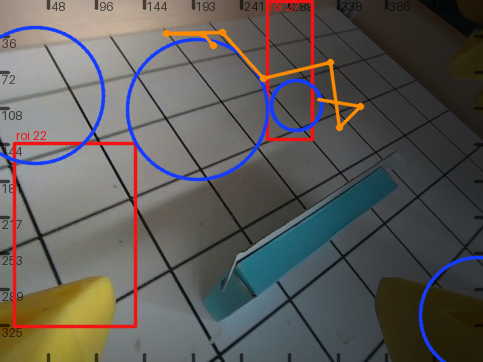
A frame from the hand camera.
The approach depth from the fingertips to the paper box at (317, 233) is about 13.6cm.
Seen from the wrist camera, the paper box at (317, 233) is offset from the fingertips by 6.2cm right.
